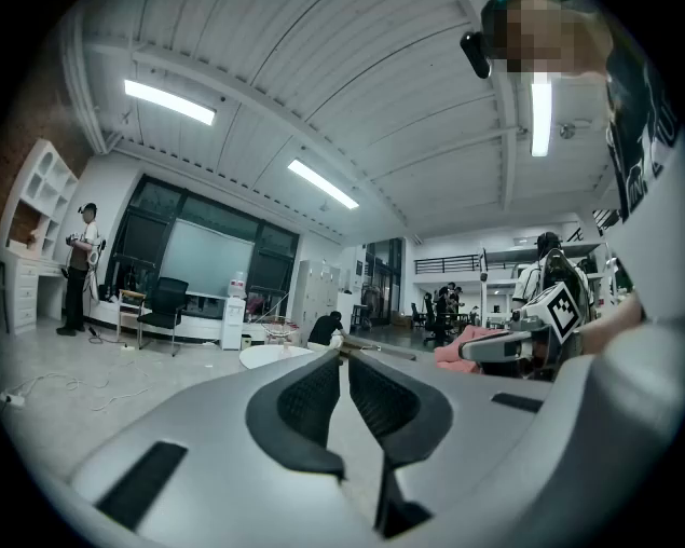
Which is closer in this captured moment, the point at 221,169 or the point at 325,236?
the point at 221,169

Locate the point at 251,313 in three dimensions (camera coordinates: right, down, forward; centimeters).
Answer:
(-187.3, 81.9, 307.0)

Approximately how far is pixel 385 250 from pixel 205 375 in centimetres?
627.3

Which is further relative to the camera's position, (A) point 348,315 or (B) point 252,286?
(A) point 348,315

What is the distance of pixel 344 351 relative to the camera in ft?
9.66

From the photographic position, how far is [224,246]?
2.74 metres

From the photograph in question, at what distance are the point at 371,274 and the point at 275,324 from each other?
3.60m

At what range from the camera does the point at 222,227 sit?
2723 millimetres

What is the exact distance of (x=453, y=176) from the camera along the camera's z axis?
184.8 centimetres

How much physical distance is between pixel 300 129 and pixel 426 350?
4.00 metres

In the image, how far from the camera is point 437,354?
1570 mm

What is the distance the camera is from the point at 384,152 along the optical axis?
68.24 inches

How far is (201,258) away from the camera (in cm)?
240.7

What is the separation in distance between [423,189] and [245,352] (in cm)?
295.1

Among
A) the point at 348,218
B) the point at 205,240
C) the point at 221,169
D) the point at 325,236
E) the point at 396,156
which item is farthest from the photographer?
the point at 325,236

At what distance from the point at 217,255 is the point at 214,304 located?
3.066ft

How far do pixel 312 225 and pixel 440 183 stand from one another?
2827 millimetres

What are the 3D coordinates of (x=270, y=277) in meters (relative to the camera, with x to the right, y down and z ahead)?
(-1.594, 0.085, 3.415)

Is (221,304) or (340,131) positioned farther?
(221,304)

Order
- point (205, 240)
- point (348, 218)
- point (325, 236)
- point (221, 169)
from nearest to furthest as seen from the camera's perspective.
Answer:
point (221, 169)
point (205, 240)
point (348, 218)
point (325, 236)

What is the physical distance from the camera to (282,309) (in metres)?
3.56

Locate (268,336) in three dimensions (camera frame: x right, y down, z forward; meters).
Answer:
(-1.368, 1.147, 2.743)

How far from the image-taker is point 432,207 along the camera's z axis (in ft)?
8.74
